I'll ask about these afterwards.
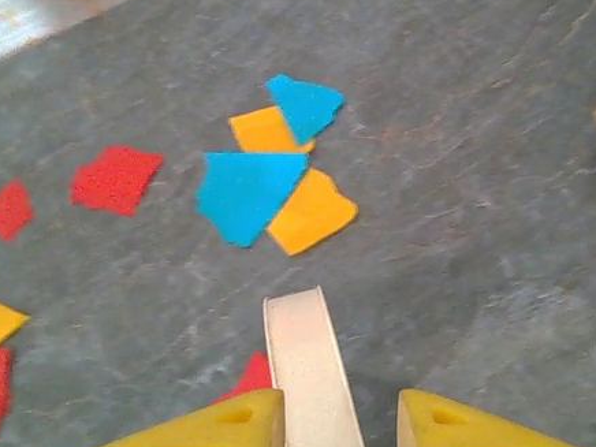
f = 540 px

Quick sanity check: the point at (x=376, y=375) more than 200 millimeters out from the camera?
Yep
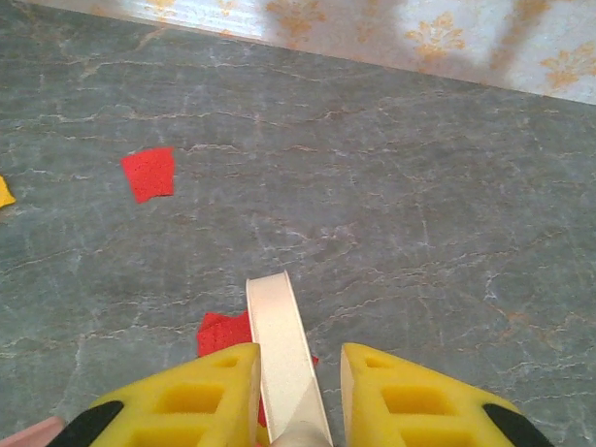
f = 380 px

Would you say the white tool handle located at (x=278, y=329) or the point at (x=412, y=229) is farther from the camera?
It would be the point at (x=412, y=229).
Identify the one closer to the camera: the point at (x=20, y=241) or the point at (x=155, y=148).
I'd say the point at (x=20, y=241).
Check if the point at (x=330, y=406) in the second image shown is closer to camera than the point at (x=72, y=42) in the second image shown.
Yep
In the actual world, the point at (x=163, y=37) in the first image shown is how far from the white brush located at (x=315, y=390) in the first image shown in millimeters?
My estimate is 391 millimeters.
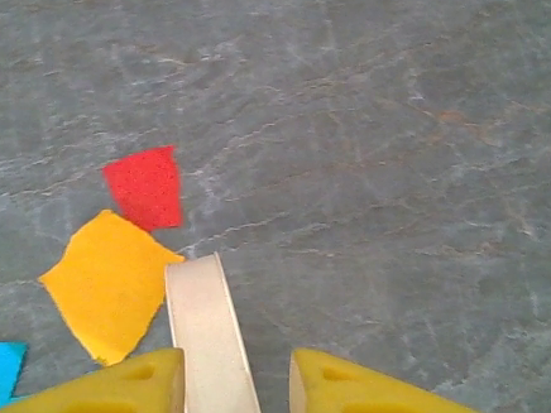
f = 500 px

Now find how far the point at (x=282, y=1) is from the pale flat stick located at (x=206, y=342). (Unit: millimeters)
My estimate is 241 millimeters.
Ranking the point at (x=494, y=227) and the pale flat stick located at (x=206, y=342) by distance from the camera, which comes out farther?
I'd go with the point at (x=494, y=227).
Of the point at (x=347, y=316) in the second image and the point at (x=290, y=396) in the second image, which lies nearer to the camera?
Going with the point at (x=290, y=396) in the second image.
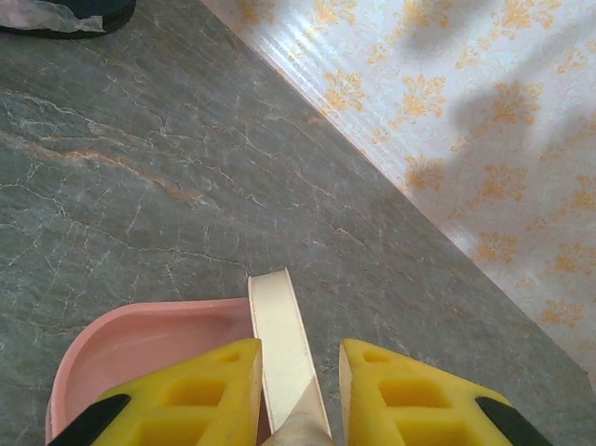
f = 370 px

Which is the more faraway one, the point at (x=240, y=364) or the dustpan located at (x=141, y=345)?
Probably the dustpan located at (x=141, y=345).
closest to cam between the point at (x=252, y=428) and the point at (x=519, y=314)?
Pretty sure it's the point at (x=252, y=428).
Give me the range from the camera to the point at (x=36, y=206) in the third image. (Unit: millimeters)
Somewhere near 262 millimeters.
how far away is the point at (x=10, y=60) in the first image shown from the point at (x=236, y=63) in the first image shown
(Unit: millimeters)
It comes to 250 millimeters.
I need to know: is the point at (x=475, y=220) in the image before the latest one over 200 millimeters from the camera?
Yep
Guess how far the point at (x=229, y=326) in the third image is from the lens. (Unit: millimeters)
Estimated at 167 millimeters.
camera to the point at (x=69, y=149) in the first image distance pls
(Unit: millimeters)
Depth: 445 millimeters.
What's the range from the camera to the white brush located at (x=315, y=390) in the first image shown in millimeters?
The camera is 162 millimeters from the white brush located at (x=315, y=390) in the first image shown.
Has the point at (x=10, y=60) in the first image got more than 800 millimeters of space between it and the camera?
Nope
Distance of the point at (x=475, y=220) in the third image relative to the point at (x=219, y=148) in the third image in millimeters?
Just about 154 millimeters.
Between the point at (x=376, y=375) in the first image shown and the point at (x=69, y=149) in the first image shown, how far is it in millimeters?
They're about 310 millimeters apart.
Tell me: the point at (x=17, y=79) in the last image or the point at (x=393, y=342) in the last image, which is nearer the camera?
The point at (x=17, y=79) in the last image, I think.
